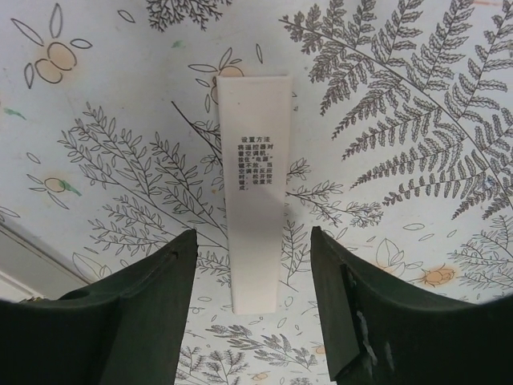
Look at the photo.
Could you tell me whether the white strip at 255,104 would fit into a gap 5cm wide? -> Yes.
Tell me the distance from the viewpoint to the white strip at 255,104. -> Approx. 12.6cm.
